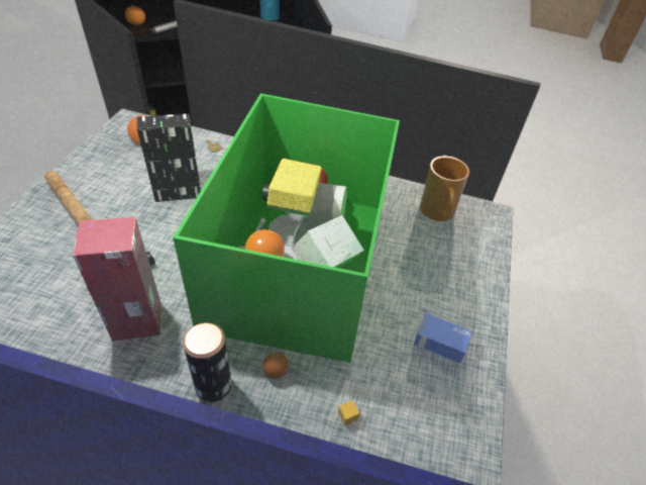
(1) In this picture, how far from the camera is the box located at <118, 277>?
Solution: 27.6 inches.
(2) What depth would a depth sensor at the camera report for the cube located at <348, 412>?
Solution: 28.2 inches.
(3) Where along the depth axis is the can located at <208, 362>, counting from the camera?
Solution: 25.8 inches.
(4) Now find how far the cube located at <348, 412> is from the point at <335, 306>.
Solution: 6.3 inches.
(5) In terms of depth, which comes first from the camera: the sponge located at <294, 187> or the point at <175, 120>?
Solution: The sponge located at <294, 187>.
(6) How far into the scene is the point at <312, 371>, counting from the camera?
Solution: 30.8 inches.
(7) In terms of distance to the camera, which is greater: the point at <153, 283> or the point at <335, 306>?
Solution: The point at <153, 283>.
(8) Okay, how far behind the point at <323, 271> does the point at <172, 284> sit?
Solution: 9.4 inches.
